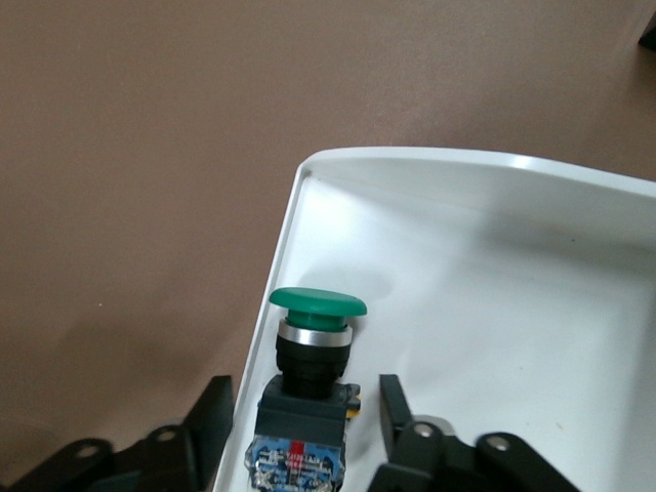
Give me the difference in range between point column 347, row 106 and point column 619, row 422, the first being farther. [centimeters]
Point column 347, row 106 is farther by 10.6 cm.

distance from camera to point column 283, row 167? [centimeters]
26.7 cm from the camera.

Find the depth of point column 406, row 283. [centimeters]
I'd estimate 19.4 cm.

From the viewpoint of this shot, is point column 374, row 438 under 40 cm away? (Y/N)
Y

